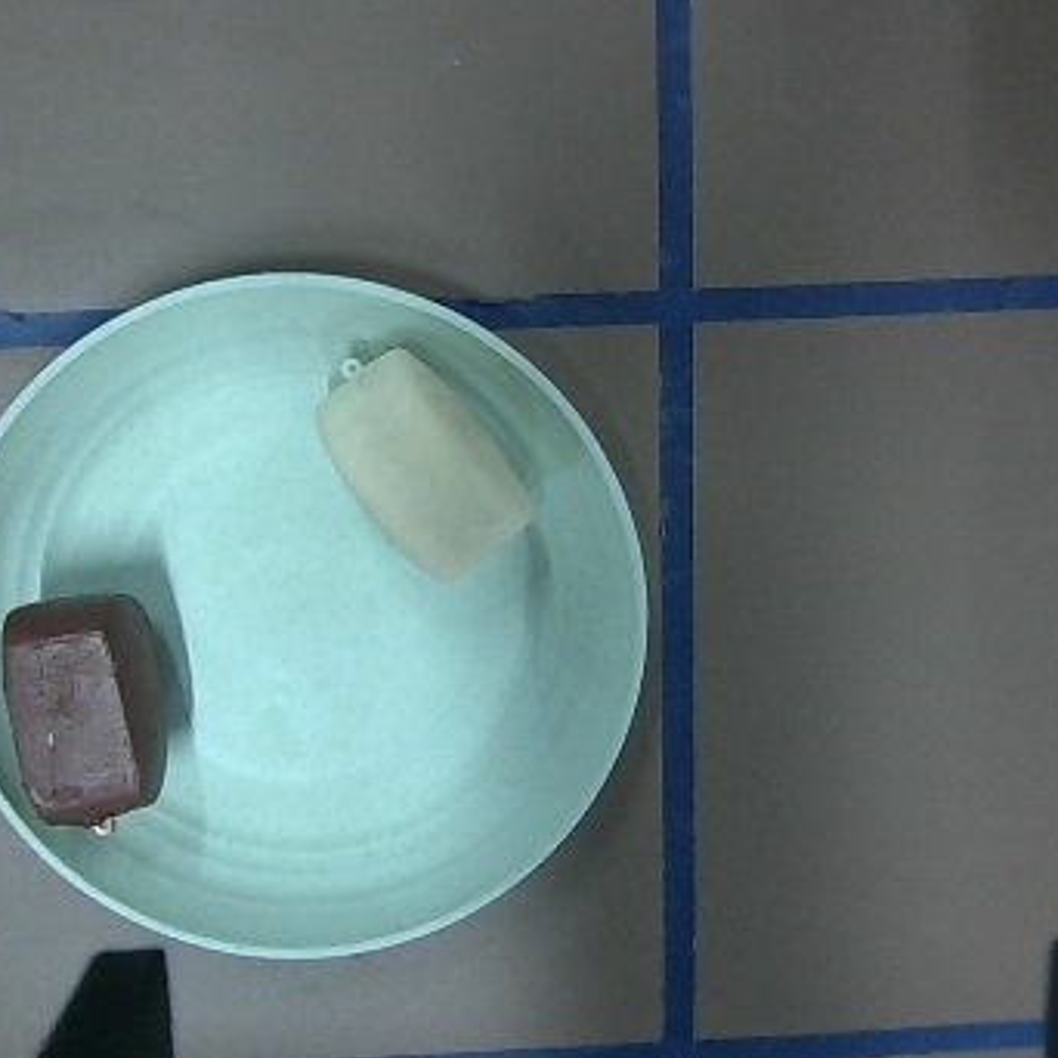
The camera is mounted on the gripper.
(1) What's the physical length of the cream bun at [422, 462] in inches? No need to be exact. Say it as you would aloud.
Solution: three inches
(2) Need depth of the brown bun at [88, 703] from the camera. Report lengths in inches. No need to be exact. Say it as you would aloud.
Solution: fifteen inches
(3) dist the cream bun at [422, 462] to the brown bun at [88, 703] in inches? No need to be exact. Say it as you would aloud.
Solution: four inches
